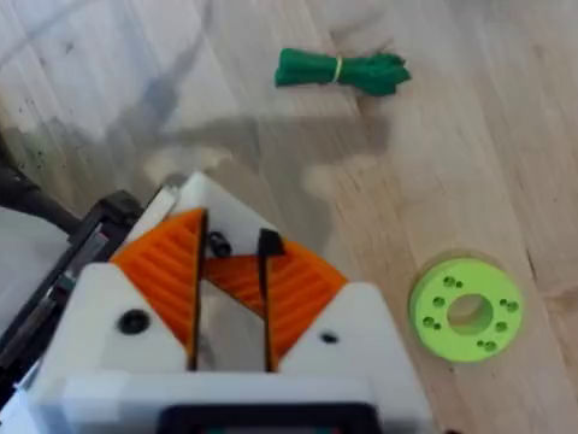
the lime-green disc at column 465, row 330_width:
90 mm.
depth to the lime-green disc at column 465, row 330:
376 mm.
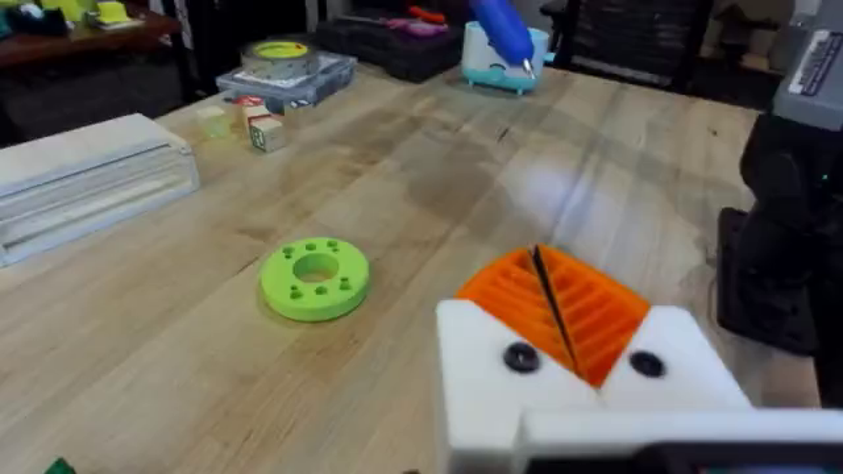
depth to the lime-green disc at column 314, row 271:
417 mm.
